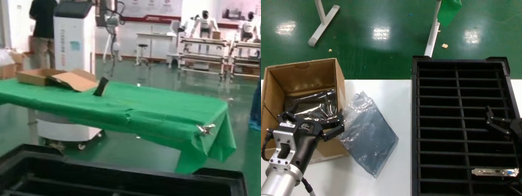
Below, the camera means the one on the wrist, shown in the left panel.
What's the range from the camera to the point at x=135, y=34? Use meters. 7.628 m
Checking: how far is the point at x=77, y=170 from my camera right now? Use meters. 0.406 m
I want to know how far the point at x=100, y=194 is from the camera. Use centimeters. 37.5 cm
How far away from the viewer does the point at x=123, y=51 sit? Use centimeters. 781.0 cm
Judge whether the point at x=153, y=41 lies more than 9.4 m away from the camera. no
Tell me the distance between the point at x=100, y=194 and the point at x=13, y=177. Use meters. 0.120 m
